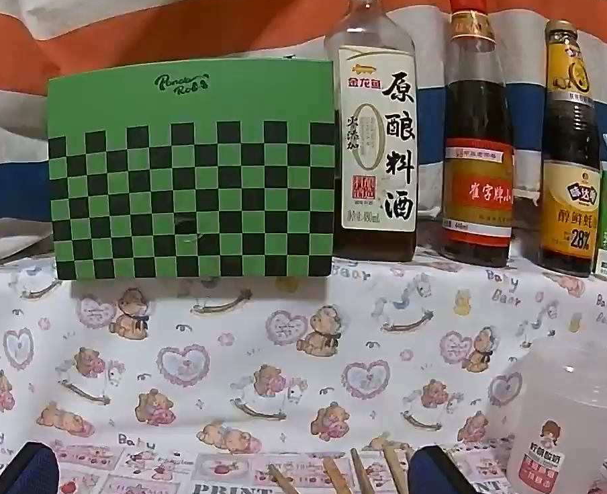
(1) how far away is pixel x=488, y=312 from the camera in this shot
Solution: 11.6 in
(2) If I'm looking through this camera, how far away is pixel x=322, y=211?
Solution: 9.6 in
(3) Which has the larger distance to the camera, pixel x=415, y=209 or pixel x=156, y=112?
Solution: Pixel x=415, y=209
(4) I need the actual distance from pixel x=488, y=312 to pixel x=493, y=206, not the on-screen one.
Solution: 3.3 in
(5) i need the depth for pixel x=457, y=13
Solution: 12.1 in
(6) How far is pixel x=454, y=62 from me, looking through this camera?
Solution: 12.5 in
